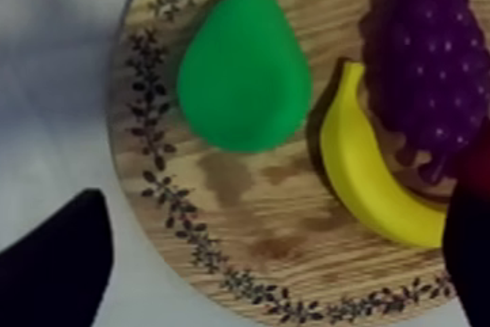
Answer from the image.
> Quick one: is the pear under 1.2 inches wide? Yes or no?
No
